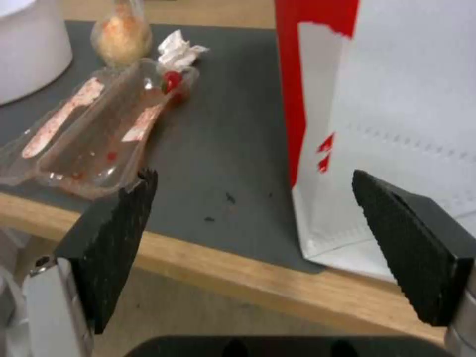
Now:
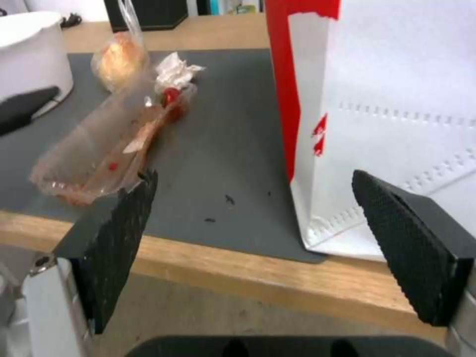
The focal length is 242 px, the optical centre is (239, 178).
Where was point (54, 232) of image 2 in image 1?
[53, 220]
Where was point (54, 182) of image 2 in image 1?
[52, 173]
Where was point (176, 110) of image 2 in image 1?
[177, 97]
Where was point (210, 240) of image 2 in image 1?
[210, 241]
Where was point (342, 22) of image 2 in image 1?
[355, 42]
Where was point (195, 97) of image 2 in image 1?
[197, 82]
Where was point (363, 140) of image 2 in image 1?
[370, 163]
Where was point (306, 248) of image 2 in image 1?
[305, 257]
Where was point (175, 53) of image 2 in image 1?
[178, 31]
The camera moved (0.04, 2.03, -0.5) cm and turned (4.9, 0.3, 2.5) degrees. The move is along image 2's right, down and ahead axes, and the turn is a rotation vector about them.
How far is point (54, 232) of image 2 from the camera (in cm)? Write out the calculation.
Same point in image 1: (53, 220)
Lens distortion: small, but non-square pixels can throw off triangulation
Depth ≈ 26.9 cm
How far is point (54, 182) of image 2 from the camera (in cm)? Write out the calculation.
Same point in image 1: (52, 173)
Lens distortion: small
With the camera's turn undone = (52, 173) rotated by (-4.9, -0.3, -2.5) degrees = (50, 202)
Disparity in y = 202 - 182 = 20 px
Pixels from centre = 202 - 178 = 24 px
Depth = (focal length · move down - pixels from centre · move ahead) / disparity = (242 · 2.03 - 24 · (-0.5)) / 20 = (491.26 - (-12)) / 20 = 503.26 / 20 = 25.2 cm
